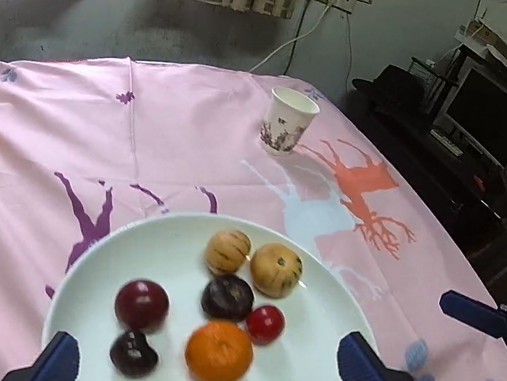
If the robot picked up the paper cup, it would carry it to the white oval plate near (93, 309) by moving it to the left in the frame.
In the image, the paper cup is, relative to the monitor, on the left.
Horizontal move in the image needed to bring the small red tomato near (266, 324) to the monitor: right.
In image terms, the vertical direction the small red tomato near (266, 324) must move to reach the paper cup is up.
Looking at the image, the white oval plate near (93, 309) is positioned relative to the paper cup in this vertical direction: down.
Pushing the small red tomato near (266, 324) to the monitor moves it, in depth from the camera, farther
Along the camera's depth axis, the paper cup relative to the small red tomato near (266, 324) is farther.
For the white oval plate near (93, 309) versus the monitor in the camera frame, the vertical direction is down.
